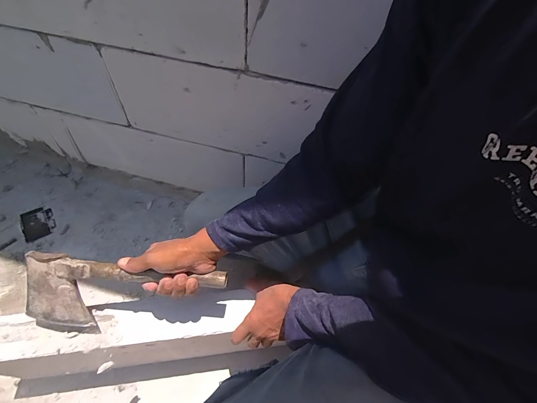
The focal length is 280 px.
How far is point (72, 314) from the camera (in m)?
0.432
